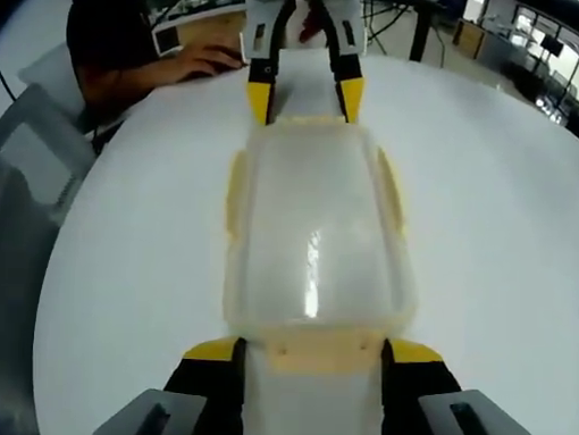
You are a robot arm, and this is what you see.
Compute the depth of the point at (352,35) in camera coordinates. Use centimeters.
Around 15.2 centimeters.
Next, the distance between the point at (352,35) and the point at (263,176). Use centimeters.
Around 14.1 centimeters.
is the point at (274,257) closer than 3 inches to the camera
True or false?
False
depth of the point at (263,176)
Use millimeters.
180 millimeters from the camera.
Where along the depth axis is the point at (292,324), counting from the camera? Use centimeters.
Maybe 11.5 centimeters.
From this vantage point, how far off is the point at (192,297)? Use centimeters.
Approximately 13.7 centimeters.
